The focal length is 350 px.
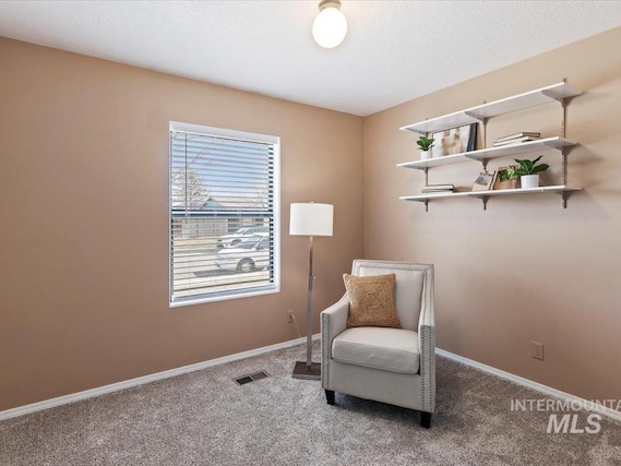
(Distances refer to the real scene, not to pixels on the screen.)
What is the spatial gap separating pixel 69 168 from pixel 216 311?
1.60 meters

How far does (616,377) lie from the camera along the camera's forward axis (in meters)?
2.38

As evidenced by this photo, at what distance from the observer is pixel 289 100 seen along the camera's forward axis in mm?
3545

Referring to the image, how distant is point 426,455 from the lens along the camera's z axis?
1.94m

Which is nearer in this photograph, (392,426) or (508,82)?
(392,426)

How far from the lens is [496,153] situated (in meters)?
2.85

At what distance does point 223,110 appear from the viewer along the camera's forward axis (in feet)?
10.3

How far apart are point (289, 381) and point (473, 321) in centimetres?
168

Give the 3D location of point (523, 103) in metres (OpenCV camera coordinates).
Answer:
(1.58, -0.97, 2.71)

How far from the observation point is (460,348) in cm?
327

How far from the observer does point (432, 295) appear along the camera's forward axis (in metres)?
2.67

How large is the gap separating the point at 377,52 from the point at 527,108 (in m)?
1.24

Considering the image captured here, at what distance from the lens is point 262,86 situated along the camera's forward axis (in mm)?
3178

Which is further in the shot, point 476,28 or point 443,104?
point 443,104

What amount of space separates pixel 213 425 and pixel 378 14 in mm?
2702

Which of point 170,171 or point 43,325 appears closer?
point 43,325

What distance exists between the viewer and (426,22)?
2.22 m

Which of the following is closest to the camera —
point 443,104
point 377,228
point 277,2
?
point 277,2

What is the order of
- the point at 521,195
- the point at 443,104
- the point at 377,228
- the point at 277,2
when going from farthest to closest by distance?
the point at 377,228
the point at 443,104
the point at 521,195
the point at 277,2

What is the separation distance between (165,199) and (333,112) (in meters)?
2.06

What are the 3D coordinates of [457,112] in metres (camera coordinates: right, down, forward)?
(1.20, -0.98, 2.96)

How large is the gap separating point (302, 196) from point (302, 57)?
139cm

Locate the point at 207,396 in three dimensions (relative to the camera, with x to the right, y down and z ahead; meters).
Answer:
(-0.75, 1.19, 2.54)
